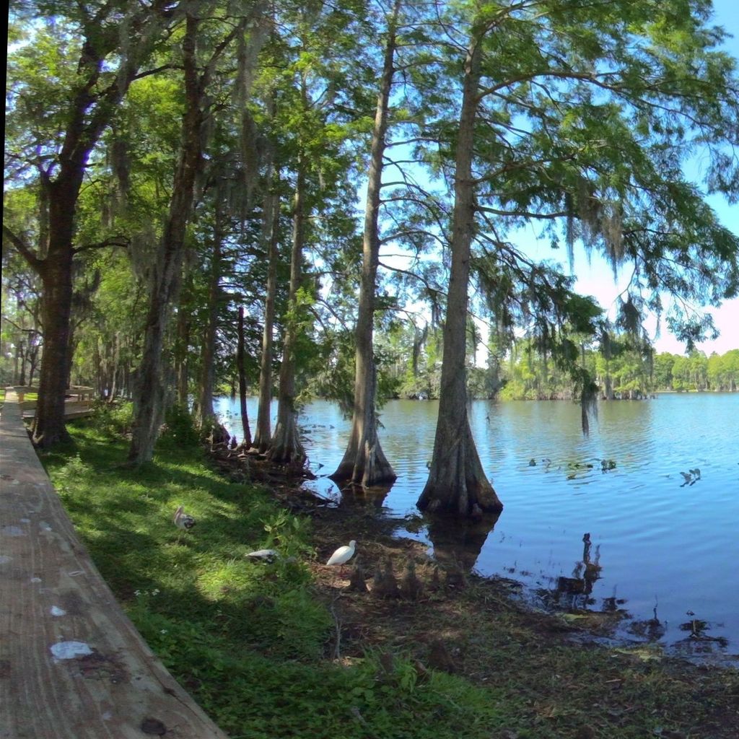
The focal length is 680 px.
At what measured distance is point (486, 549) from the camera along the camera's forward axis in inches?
402

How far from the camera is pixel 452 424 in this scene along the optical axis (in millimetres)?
13227

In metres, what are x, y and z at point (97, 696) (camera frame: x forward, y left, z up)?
(1.55, 0.62, -0.75)

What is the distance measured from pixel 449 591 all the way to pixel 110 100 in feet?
30.5

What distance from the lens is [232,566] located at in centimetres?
653

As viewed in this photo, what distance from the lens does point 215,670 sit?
3.71 m

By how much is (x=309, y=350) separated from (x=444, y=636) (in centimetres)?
1293

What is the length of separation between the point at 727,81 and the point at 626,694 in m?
9.99

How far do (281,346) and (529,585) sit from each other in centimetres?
1415

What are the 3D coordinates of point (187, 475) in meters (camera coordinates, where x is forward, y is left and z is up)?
(11.35, 3.05, -1.77)

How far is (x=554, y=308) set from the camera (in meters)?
14.7

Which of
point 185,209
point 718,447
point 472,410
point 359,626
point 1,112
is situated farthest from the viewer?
point 718,447

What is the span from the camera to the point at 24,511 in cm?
324

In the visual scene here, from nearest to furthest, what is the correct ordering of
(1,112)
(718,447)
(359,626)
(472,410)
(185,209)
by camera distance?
(1,112) → (359,626) → (185,209) → (472,410) → (718,447)

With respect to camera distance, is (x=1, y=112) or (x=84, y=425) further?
(x=84, y=425)

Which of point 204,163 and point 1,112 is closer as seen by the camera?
point 1,112

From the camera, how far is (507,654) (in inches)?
217

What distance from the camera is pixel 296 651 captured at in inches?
189

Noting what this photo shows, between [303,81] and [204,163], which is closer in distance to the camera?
[204,163]

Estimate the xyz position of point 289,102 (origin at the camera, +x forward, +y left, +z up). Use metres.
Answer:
(15.92, 1.89, 6.29)

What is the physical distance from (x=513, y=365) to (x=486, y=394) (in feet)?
2.97

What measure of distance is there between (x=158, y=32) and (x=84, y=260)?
8.79 metres

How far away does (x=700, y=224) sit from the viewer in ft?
36.2
